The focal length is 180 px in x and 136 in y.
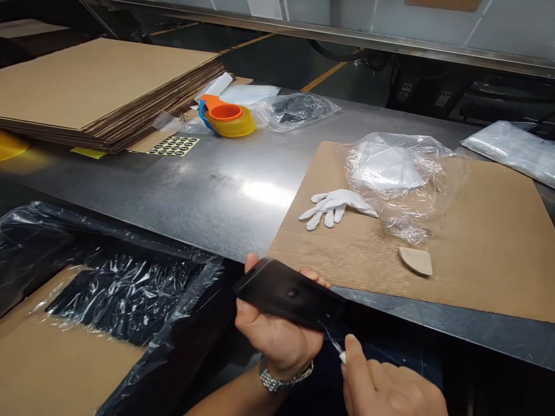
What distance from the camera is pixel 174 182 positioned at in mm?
493

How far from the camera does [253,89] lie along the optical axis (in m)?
0.63

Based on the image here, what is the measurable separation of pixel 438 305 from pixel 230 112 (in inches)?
27.57

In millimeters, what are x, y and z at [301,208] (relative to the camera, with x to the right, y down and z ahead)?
(49, 0, 379)

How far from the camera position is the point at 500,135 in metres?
0.32

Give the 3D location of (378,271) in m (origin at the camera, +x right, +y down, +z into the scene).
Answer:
(0.166, 0.145, 0.277)

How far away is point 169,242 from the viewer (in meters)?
0.46

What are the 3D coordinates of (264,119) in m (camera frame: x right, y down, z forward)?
(-0.033, -0.328, 0.549)

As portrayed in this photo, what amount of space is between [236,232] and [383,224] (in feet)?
0.90

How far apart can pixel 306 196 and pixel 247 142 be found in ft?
0.94

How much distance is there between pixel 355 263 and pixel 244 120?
1.759 ft

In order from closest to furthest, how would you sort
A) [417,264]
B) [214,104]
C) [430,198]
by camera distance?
[417,264] < [430,198] < [214,104]

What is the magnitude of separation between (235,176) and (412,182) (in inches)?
15.74

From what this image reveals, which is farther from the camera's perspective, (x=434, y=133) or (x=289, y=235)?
(x=434, y=133)

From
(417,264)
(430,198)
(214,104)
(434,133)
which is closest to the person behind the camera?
(417,264)

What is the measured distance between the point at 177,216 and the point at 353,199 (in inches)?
13.69

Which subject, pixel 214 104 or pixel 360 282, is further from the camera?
pixel 214 104

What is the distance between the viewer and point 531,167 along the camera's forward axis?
273mm

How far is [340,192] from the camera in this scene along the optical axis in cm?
34.8

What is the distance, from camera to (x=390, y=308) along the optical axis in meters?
0.25

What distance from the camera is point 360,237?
0.32 meters

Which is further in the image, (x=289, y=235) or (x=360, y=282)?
(x=289, y=235)

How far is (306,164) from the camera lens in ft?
1.48
